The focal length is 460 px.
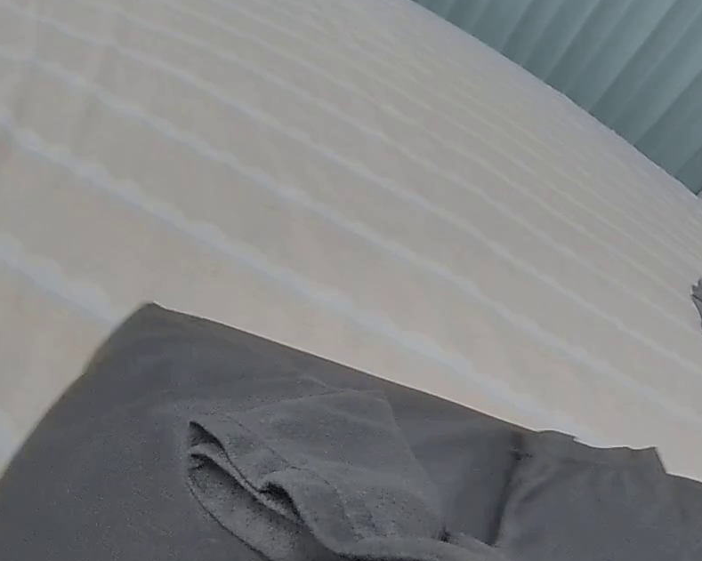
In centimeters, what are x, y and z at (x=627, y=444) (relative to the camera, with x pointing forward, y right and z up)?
(28.7, 20.3, -11.8)

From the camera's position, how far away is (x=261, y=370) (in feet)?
0.65

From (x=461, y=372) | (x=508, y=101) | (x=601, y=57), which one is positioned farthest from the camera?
(x=601, y=57)

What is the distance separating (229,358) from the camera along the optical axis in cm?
19.8

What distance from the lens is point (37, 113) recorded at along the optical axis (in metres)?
0.29

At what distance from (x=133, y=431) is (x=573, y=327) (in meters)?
0.34

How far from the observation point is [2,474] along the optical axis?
14.1cm

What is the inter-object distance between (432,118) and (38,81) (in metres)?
0.41

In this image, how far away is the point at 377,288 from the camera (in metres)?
0.30

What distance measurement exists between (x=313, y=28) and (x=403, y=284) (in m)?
0.48

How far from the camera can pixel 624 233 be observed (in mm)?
585

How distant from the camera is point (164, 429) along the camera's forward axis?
161 millimetres

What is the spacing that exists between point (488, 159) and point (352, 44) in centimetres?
27.0

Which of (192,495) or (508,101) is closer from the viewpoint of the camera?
(192,495)

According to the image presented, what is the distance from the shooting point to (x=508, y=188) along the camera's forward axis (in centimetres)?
49.5

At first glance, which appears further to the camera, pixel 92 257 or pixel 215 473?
pixel 92 257

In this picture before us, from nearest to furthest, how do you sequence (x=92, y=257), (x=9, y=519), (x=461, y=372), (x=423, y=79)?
(x=9, y=519), (x=92, y=257), (x=461, y=372), (x=423, y=79)

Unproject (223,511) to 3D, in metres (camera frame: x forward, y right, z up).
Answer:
(0.145, -0.046, -0.078)

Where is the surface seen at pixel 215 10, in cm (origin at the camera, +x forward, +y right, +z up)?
(53.5, -17.2, 33.4)

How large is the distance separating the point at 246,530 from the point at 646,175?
3.848ft

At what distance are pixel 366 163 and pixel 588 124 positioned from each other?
91.5 centimetres

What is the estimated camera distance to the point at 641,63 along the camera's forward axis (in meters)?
1.28

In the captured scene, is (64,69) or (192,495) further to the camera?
(64,69)
